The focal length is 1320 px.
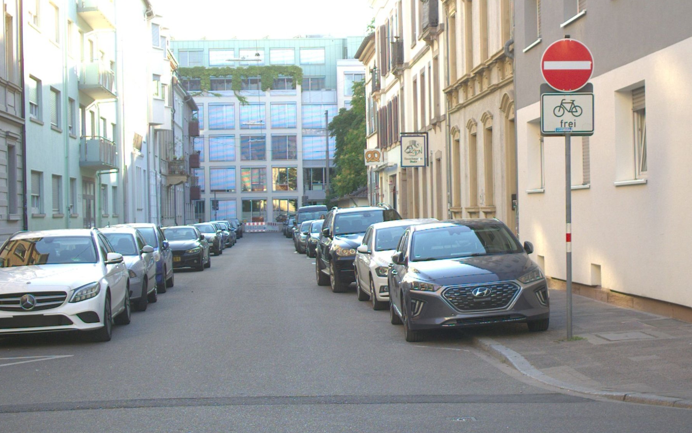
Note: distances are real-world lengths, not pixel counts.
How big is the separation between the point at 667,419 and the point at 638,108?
32.1 feet

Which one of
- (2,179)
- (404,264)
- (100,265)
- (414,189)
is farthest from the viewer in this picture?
(414,189)

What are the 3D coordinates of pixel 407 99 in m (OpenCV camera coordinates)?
(2.45, -4.64, 52.57)

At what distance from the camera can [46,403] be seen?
36.5 ft

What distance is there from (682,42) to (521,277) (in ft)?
11.8

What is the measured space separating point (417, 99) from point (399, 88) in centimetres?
846

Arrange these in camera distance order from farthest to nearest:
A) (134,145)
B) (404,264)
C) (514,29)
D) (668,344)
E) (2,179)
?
(134,145)
(2,179)
(514,29)
(404,264)
(668,344)

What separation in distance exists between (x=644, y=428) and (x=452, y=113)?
2916 centimetres

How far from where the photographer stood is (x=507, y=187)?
30108mm

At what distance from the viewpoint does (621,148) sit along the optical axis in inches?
760

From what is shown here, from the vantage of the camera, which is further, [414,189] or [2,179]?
[414,189]

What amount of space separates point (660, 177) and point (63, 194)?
2726 cm

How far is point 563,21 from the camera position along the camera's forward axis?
913 inches

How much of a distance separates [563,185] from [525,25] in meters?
6.01

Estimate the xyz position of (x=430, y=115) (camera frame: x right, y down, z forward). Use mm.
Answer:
(2884, -3454, 45227)

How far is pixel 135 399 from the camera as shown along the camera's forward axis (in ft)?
37.3

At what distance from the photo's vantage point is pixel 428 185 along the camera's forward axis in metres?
46.8

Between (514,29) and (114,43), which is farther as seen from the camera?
(114,43)

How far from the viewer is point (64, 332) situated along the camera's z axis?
16.4m

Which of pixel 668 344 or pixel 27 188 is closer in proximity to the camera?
pixel 668 344

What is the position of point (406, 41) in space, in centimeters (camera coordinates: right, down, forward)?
(245, -699, 5302)

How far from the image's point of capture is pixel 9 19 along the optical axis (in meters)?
33.5

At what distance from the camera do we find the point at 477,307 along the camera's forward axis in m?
15.6
